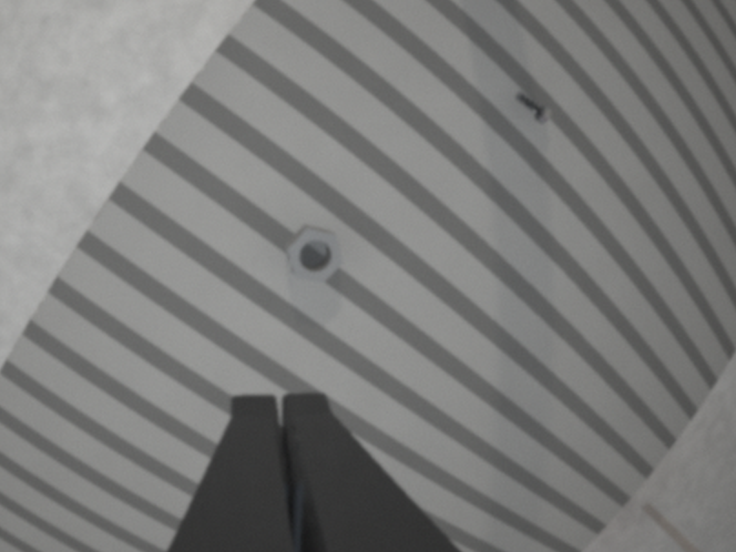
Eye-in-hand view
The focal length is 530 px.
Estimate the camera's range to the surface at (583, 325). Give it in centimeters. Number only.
50.8
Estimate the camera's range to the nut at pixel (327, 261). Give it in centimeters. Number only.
41.0
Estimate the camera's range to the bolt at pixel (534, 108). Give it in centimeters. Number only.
42.8
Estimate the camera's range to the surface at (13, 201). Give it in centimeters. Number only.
103.8
